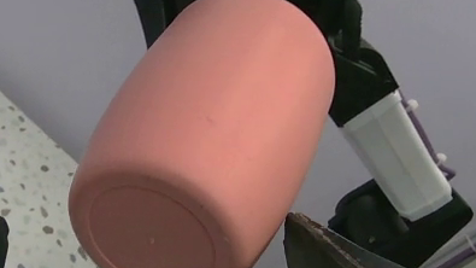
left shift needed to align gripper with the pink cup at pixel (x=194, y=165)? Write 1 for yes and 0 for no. 0
